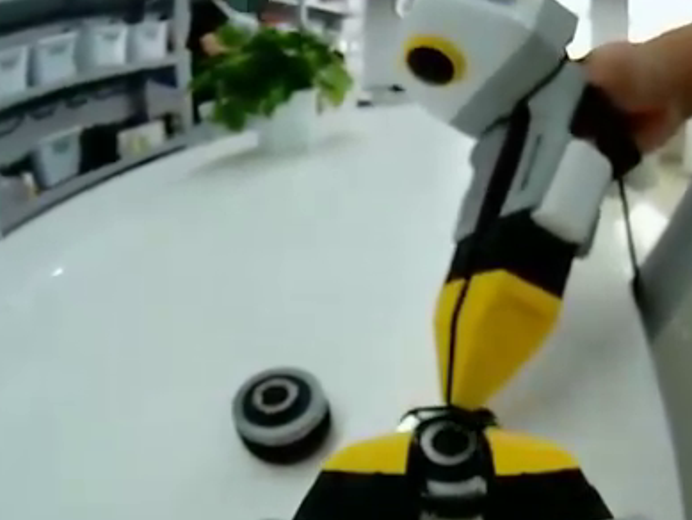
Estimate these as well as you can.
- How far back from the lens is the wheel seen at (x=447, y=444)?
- 0.114 meters
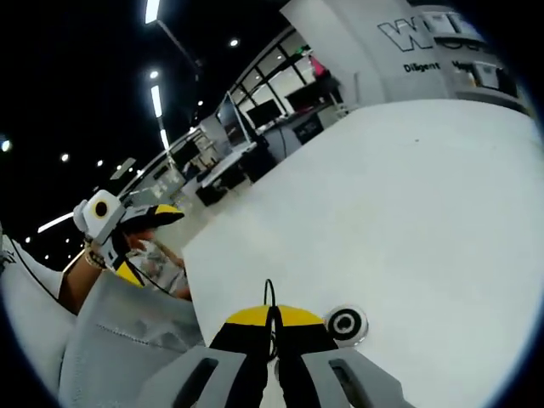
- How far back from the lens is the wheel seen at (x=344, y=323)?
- 0.129 meters
